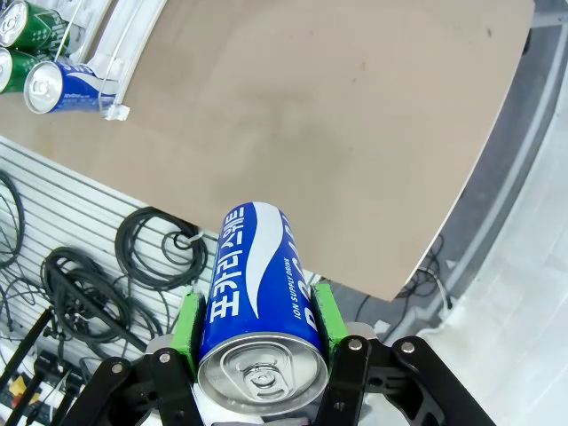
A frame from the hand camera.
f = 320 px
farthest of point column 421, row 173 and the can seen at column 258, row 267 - point column 421, row 173
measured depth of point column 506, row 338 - 1.112 meters
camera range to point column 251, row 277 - 0.129 meters
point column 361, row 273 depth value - 0.479 meters
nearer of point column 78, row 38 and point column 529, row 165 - point column 78, row 38
